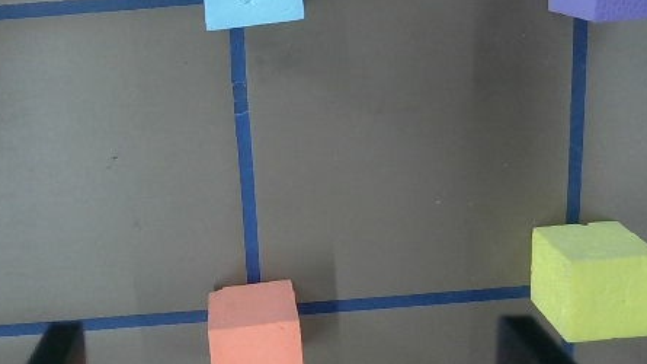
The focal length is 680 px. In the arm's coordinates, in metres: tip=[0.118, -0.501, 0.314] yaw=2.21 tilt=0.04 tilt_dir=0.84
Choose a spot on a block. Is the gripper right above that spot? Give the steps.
Block: at (255, 337)
Where the gripper would land: (251, 104)
Offset right in the picture ≈ -0.001 m
Offset up in the picture ≈ -0.147 m
Picture right, in the arm's axes = (cos(yaw), sin(yaw)) = (cos(2.21), sin(2.21)) = (-0.597, 0.803)
Picture up, in the arm's axes = (-sin(yaw), cos(yaw)) = (-0.803, -0.597)
Move = offset right · picture right + offset up · picture up = -0.001 · (-0.597, 0.803) + (-0.147) · (-0.803, -0.597) = (0.119, 0.087) m
Goal = tip + move = (0.118, -0.501) + (0.119, 0.087) = (0.237, -0.414) m
Distance to move = √(0.119² + 0.087²) = 0.147 m
Lined up (within 0.02 m)? 0.147 ≥ 0.02, so no
